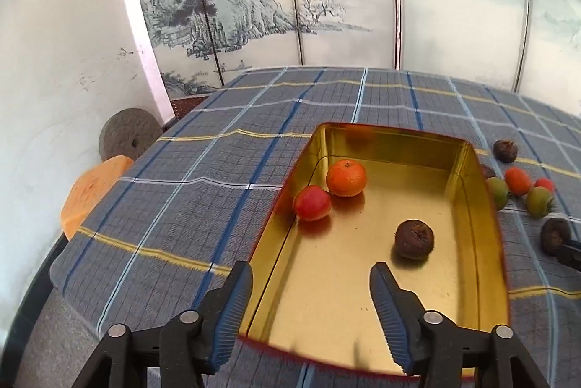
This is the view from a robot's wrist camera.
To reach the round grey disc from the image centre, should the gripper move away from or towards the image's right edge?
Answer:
away from
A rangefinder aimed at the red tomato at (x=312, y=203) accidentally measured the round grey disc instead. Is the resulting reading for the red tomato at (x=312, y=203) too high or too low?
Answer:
too high
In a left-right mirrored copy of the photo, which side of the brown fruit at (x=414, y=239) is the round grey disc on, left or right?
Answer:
right
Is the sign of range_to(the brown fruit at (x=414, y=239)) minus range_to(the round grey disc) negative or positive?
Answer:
negative
